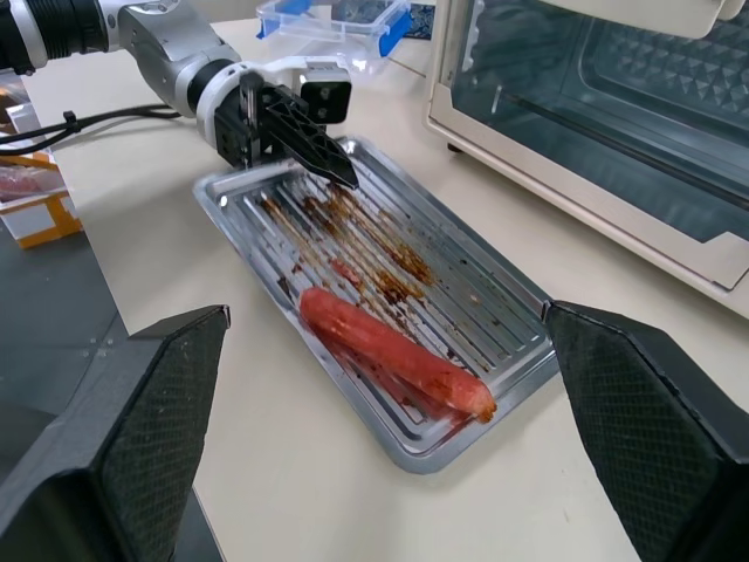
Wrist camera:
Input: How long is the sausage near (336, 321)?
1. 7 centimetres
2. 11 centimetres
Output: 2.
Input: Quick check: width of the sausage near (336, 321)? Roughly is fine.
Output: 2 centimetres
